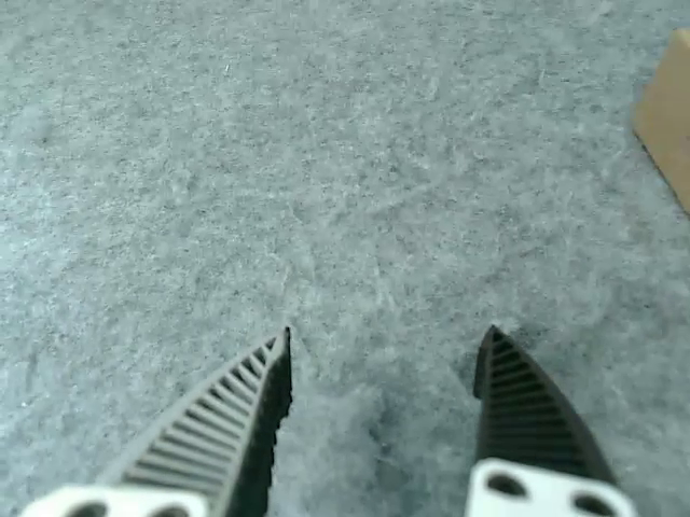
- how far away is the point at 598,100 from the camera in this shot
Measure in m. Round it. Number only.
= 0.22
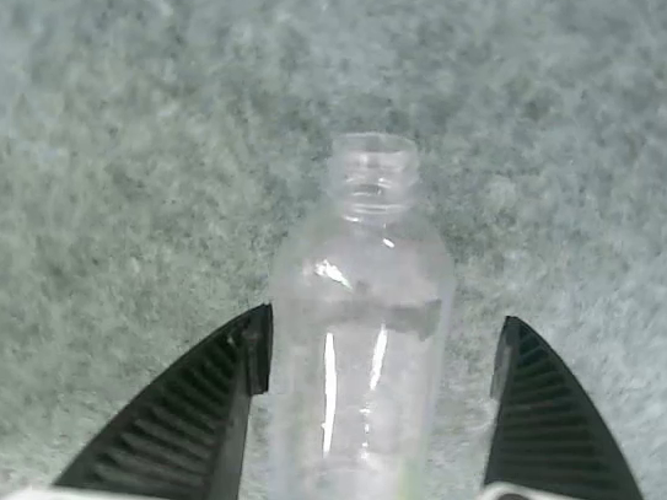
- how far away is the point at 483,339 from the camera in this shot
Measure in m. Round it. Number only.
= 0.17
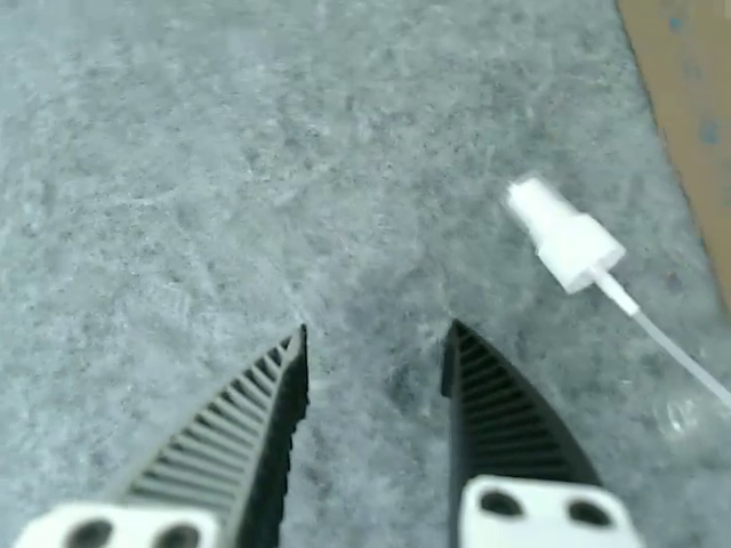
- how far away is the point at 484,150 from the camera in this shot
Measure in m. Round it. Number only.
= 0.19
